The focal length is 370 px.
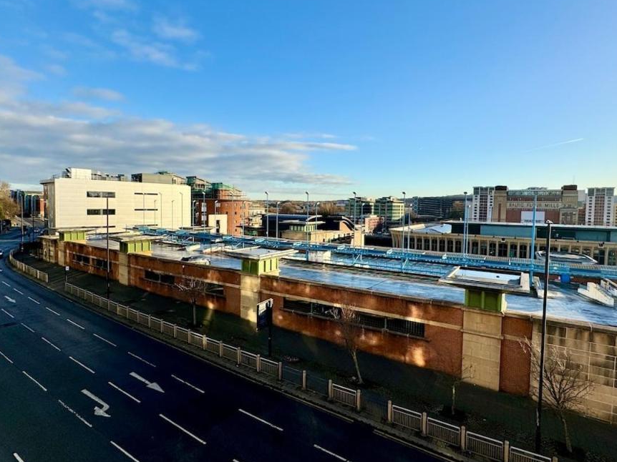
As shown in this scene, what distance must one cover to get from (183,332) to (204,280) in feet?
24.4

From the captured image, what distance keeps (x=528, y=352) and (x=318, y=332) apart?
1350cm

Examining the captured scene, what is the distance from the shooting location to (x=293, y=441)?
16007 mm

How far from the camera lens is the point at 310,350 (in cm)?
2526

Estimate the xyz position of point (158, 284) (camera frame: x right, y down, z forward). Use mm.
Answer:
(-15505, 5565, 39374)

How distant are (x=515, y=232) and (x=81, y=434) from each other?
78236mm

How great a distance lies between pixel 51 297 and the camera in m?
39.1

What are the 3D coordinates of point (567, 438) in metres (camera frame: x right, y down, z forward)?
(10.61, 8.49, 15.12)

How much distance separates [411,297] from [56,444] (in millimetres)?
18939

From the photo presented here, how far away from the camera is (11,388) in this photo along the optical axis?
20378 mm

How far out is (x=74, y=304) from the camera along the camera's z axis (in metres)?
36.8

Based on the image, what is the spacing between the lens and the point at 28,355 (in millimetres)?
24650

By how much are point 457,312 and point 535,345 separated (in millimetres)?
4146

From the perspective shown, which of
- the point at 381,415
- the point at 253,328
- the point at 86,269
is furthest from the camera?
the point at 86,269

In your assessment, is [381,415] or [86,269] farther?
[86,269]

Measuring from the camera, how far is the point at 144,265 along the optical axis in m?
41.0

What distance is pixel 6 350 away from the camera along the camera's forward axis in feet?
83.1

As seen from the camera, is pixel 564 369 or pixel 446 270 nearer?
pixel 564 369

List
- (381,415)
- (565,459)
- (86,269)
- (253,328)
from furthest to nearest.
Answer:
(86,269) → (253,328) → (381,415) → (565,459)

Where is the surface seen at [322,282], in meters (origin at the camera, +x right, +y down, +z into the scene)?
(1.10, 3.82, 27.72)

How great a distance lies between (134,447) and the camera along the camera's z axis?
15727 mm

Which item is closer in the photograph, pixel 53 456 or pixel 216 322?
pixel 53 456

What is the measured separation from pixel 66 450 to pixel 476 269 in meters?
27.1
